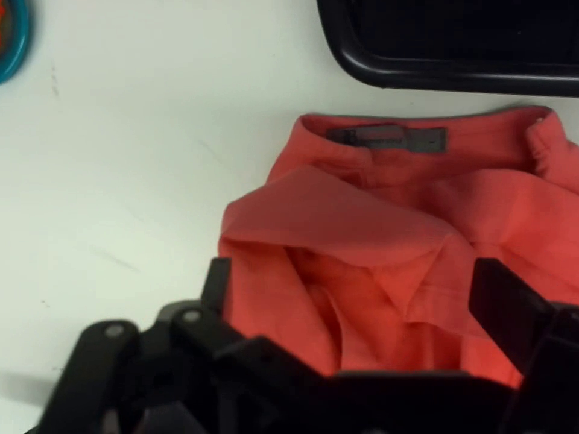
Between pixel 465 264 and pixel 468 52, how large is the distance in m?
0.11

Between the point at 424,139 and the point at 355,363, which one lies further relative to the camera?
the point at 424,139

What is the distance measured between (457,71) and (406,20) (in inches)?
1.59

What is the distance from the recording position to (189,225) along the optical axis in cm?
29.5

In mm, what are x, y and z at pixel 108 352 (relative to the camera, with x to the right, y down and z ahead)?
(-41, 31, 98)

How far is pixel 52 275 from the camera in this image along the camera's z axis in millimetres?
324

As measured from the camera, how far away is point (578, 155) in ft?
0.75

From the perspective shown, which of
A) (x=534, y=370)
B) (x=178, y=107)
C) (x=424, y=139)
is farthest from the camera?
(x=178, y=107)

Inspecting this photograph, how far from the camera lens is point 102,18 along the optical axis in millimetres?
288

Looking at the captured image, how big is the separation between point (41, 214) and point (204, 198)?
0.13 metres

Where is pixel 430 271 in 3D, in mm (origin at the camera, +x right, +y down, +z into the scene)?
(66, 26, 212)

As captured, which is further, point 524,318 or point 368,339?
point 368,339

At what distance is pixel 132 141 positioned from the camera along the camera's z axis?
295 millimetres

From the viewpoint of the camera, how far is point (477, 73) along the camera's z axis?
0.727 ft

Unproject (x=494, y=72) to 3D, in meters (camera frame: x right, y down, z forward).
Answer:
(0.099, -0.070, 0.220)

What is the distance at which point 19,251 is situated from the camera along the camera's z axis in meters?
0.33

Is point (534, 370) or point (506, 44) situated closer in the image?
point (534, 370)

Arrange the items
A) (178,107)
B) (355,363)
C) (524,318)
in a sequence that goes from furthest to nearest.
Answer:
(178,107), (355,363), (524,318)

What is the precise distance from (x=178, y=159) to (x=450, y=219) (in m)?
0.17

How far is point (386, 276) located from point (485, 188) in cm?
6.8

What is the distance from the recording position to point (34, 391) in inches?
13.54

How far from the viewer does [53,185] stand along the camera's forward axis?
1.027 ft

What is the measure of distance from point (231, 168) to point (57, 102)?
0.14 metres
